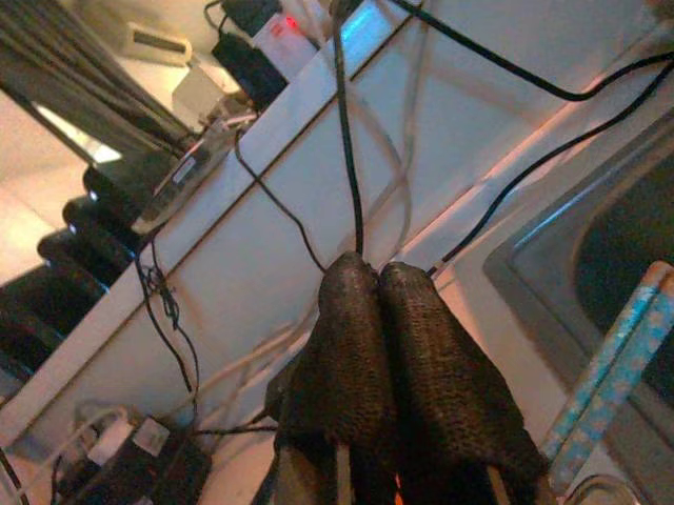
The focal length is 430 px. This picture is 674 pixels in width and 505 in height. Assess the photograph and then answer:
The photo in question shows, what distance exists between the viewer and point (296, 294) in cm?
48.9

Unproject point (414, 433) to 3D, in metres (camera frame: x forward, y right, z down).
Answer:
(0.061, 0.010, 0.025)

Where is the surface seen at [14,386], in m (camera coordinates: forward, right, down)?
(0.559, -0.432, 0.171)

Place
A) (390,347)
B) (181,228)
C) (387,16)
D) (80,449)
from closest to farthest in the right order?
1. (390,347)
2. (387,16)
3. (181,228)
4. (80,449)

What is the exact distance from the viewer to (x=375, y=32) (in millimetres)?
361

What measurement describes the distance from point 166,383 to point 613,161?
54.8cm

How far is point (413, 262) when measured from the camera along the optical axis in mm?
468

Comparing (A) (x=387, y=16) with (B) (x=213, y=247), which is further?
(B) (x=213, y=247)

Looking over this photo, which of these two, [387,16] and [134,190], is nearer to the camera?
[387,16]

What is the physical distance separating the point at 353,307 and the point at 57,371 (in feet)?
1.94

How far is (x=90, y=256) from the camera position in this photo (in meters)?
0.52

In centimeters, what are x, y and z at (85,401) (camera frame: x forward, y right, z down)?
(56.3, -34.0, 19.3)

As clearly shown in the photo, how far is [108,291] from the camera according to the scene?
18.81 inches

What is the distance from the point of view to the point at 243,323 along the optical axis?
50.8cm

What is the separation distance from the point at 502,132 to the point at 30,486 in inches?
27.96

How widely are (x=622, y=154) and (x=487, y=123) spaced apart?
123mm

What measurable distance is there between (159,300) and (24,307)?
0.622 ft

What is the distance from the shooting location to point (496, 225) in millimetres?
419

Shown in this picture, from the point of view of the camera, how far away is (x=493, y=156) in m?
0.43

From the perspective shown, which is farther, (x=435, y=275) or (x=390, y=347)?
(x=435, y=275)

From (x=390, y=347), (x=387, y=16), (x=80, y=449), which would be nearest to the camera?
(x=390, y=347)

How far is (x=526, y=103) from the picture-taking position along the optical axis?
16.04 inches

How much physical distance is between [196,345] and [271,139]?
27.5 centimetres
